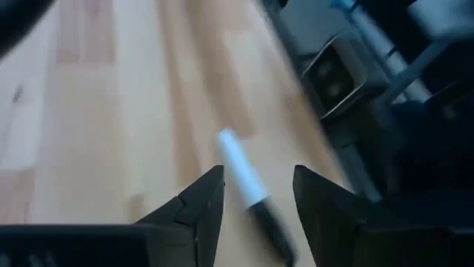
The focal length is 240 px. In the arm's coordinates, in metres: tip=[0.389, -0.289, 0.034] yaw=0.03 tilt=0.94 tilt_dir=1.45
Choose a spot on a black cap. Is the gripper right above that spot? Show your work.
Black cap: at (271, 229)
Going straight down, the gripper lands at: (241, 205)
Offset right in the picture: about 0.018 m
Offset up in the picture: about -0.014 m
Picture right, in the arm's axes = (cos(yaw), sin(yaw)) = (cos(0.03), sin(0.03)) = (1.000, 0.030)
Picture up, in the arm's axes = (-sin(yaw), cos(yaw)) = (-0.030, 1.000)
Move = offset right * picture right + offset up * picture up = 0.018 * (1.000, 0.030) + (-0.014) * (-0.030, 1.000) = (0.018, -0.013) m
New position = tip + move = (0.389, -0.289) + (0.018, -0.013) = (0.407, -0.302) m
Length of the move = sqrt(0.018^2 + (-0.013)^2) = 0.022 m
Lined up (within 0.02 m)? 0.022 >= 0.02, so no
